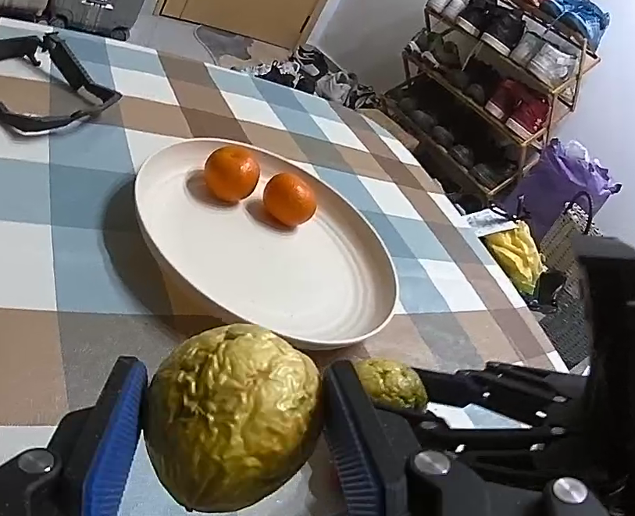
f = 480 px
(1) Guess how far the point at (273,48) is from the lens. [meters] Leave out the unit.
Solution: 2.728
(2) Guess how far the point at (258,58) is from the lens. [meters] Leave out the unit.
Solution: 2.449
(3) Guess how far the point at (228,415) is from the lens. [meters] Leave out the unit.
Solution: 0.101
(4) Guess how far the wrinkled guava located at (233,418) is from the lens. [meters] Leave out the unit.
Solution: 0.101
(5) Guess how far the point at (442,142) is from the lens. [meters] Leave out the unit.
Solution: 1.973
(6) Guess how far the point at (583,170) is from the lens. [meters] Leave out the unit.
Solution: 1.533
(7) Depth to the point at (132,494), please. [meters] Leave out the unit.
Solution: 0.199
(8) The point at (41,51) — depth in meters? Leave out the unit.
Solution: 0.415
